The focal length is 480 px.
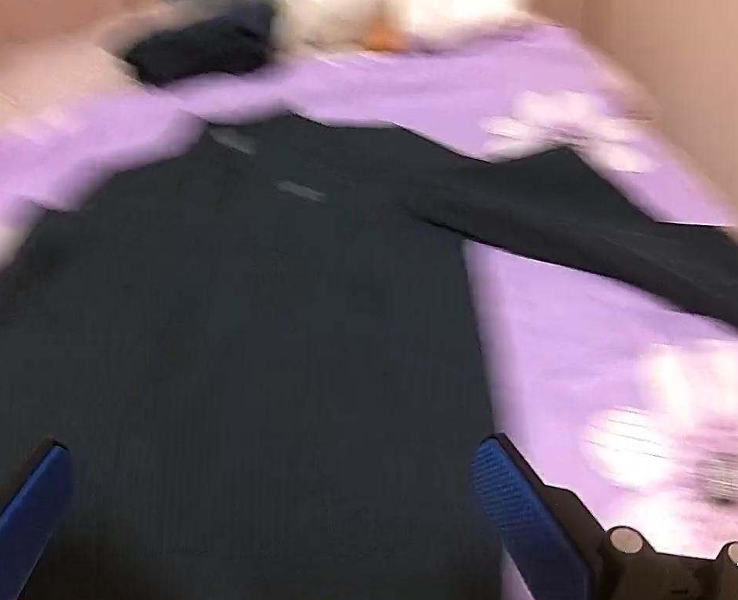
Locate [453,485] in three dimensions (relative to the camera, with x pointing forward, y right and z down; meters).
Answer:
(0.276, 0.055, 0.112)

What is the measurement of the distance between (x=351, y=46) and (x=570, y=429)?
73.8cm

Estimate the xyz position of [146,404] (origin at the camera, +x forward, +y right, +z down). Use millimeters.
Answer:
(323, -163, 79)

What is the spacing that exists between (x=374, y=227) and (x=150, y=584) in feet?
1.199

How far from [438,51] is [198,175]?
461mm

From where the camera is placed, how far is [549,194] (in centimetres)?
45.6

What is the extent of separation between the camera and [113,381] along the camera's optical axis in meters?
0.339

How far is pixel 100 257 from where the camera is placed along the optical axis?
1.495ft

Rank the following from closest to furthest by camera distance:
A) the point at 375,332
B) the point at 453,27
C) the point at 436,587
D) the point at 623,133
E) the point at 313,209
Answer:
1. the point at 436,587
2. the point at 375,332
3. the point at 313,209
4. the point at 623,133
5. the point at 453,27

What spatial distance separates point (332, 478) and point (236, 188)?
1.261ft

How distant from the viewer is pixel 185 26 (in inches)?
25.92

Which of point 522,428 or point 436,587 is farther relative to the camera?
point 522,428

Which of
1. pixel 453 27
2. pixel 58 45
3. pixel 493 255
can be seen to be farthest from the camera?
pixel 58 45

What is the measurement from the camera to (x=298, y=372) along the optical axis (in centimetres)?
34.6

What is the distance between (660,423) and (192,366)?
36.5cm

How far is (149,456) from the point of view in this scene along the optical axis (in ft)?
0.961

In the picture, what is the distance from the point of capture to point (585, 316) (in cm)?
38.4

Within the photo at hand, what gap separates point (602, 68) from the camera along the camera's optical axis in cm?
70.6

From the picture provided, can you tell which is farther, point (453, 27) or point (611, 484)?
point (453, 27)

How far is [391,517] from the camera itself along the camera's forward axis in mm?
264

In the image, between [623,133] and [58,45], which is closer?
[623,133]

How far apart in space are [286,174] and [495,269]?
0.910 ft

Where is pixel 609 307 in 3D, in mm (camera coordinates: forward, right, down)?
(390, 216, 6)
